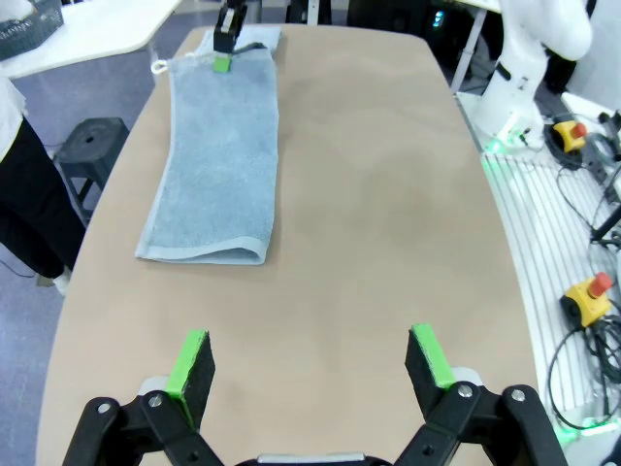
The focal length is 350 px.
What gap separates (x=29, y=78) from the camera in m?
2.218

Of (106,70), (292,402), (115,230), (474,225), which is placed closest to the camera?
(292,402)

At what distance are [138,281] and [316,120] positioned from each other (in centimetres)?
36.9

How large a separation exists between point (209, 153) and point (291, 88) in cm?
21.4

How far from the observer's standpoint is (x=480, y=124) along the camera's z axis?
772 mm

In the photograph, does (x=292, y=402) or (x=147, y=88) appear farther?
(x=147, y=88)

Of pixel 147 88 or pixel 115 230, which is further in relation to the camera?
pixel 147 88

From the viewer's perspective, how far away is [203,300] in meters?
0.387

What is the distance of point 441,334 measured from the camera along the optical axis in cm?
37.7

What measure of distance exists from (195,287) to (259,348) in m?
0.105

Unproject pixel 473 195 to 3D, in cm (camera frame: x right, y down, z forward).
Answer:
(24.9, -6.6, 49.3)

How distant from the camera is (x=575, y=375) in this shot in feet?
1.556

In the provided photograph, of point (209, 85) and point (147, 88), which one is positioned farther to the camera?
point (147, 88)

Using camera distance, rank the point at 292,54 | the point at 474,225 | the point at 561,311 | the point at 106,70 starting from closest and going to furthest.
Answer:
the point at 474,225 < the point at 561,311 < the point at 292,54 < the point at 106,70

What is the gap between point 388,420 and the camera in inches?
12.78

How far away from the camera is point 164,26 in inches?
99.18

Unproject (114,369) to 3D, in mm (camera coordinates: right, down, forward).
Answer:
(-218, 146, 334)

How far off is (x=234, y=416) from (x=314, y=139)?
1.336 feet

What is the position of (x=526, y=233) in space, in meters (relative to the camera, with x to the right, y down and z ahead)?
(0.451, -0.012, 0.634)

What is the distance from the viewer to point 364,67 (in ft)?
2.177

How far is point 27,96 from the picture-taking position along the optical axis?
2.081 meters

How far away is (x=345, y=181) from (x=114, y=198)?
0.338 meters

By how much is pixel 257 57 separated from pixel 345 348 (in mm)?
427
